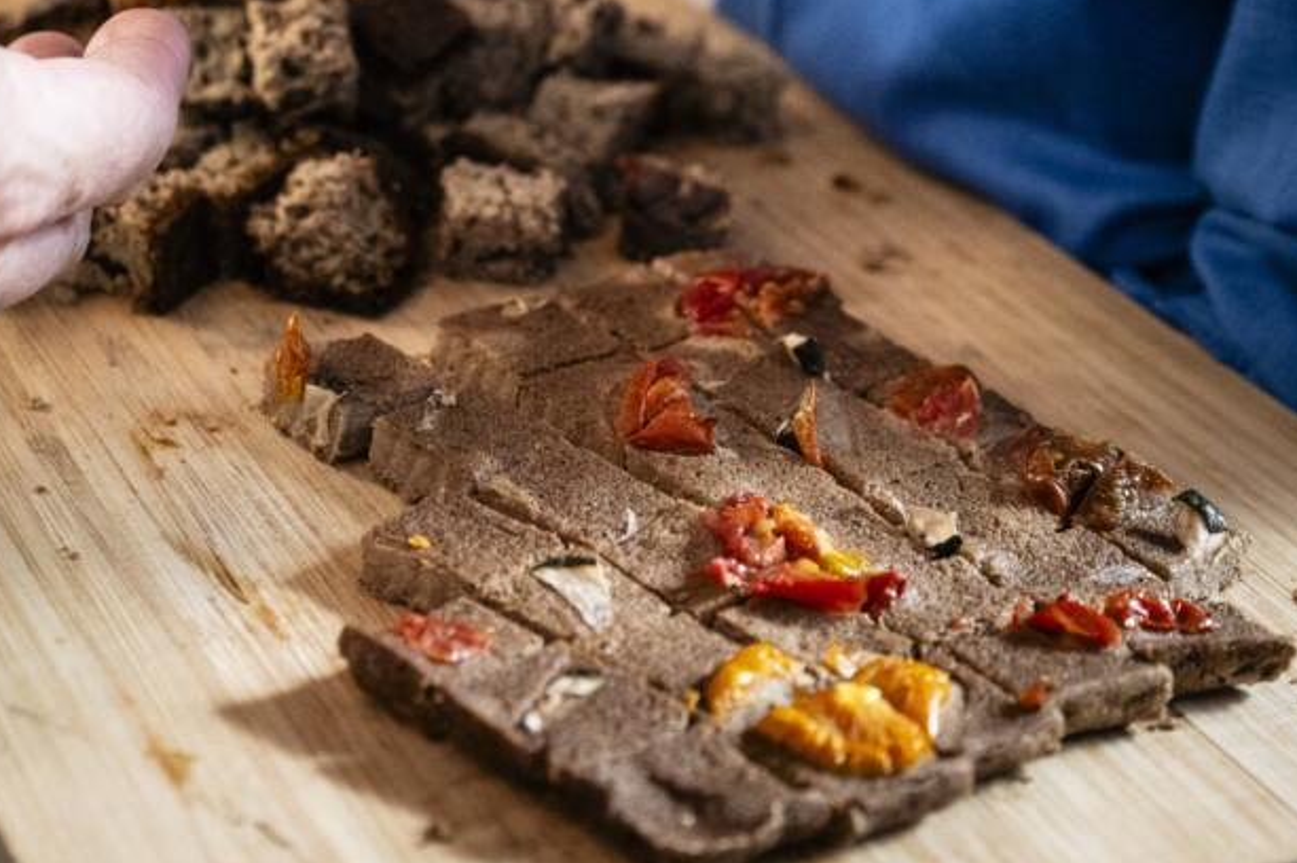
### What is the longest measurement of the roasted red pepper piece at pixel [792, 561]?
Roughly 4.1 cm.

